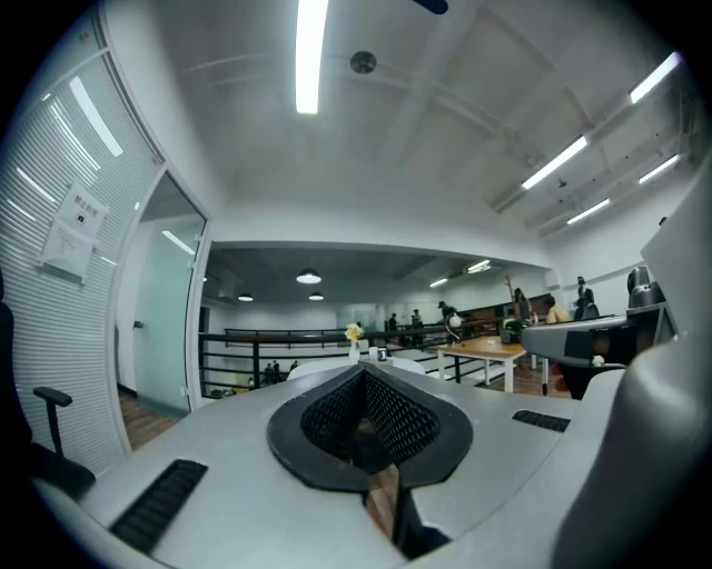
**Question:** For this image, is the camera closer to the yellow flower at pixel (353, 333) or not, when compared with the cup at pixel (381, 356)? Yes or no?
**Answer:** no

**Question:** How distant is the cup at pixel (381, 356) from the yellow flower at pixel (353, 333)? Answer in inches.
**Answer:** about 13.7 in

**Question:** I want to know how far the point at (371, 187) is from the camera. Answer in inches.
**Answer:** about 96.8 in

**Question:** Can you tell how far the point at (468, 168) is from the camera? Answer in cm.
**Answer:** about 240.1 cm

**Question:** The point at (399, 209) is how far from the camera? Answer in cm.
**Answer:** about 247.0 cm

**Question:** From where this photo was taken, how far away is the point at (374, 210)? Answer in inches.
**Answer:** about 92.8 in

